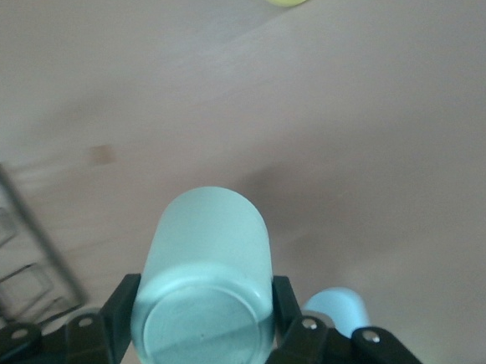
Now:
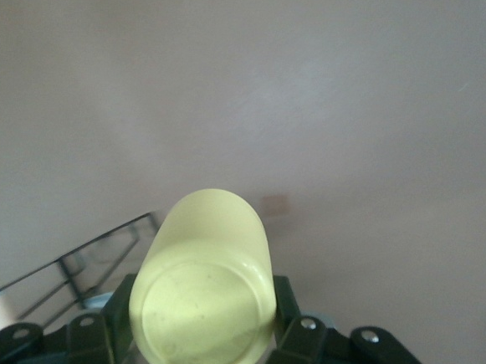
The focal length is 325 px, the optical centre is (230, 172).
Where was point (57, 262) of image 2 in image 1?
out of view
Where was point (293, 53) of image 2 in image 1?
[96, 11]
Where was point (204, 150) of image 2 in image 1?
[29, 107]
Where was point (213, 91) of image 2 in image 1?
[28, 50]
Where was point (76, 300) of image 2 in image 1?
out of view
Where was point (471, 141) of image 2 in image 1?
[264, 95]
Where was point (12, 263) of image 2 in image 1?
out of view
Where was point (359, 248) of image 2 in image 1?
[172, 194]
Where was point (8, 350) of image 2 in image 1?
on the gripper
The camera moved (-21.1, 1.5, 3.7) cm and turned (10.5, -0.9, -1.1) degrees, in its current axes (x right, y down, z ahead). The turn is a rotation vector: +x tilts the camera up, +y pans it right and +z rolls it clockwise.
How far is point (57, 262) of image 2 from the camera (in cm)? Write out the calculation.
Same point in image 1: out of view, so can't triangulate
Estimated depth: about 39.5 cm
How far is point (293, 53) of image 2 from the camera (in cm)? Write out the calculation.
Same point in image 1: (96, 11)
Lens distortion: small
Without the rotation = (96, 11) rotated by (-10.5, 0.9, 1.1) degrees = (113, 78)
Disparity in x = 113 - 293 = -180 px
Pixels from centre = 113 - 230 = -117 px
Depth = (focal length * move right - pixels from centre * move ahead) / disparity = (325 * (-21.1) - (-117) * 3.7) / (-180) = (-6857.5 - (-432.9)) / (-180) = -6424.6 / (-180) = 35.7 cm
